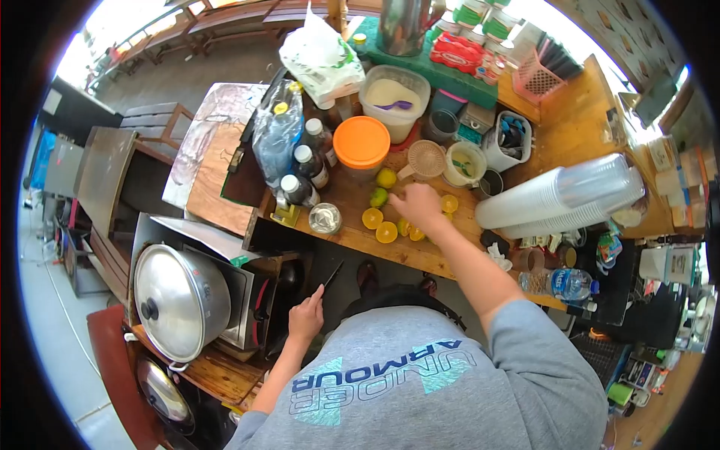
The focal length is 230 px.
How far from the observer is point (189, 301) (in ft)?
1.334

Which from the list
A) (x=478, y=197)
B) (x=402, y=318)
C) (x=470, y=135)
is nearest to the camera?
(x=402, y=318)

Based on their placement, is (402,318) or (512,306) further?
(402,318)

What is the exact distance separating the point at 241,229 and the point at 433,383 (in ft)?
2.462

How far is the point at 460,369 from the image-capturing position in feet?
0.679

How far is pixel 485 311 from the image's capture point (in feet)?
1.234

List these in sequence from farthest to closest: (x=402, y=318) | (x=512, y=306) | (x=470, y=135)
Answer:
1. (x=470, y=135)
2. (x=402, y=318)
3. (x=512, y=306)

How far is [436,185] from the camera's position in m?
0.655

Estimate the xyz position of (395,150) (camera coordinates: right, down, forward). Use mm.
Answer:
(71, -246, 661)

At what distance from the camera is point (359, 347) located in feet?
1.045

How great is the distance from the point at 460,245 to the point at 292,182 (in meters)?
0.332

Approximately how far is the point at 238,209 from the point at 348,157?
19.58 inches

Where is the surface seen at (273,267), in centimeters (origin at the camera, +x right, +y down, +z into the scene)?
(-33.7, 11.8, 73.2)

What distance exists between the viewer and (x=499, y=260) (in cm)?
62.7

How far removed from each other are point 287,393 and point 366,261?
1.231 m

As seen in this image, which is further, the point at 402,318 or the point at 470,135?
the point at 470,135

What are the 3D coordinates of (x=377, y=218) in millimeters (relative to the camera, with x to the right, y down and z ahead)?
(13, -37, 621)

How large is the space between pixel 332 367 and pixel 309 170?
38.5 cm

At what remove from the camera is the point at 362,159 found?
0.468 meters

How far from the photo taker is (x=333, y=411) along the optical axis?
20.2cm

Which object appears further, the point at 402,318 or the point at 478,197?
the point at 478,197

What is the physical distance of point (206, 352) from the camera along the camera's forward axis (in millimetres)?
586

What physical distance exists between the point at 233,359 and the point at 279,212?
569 mm
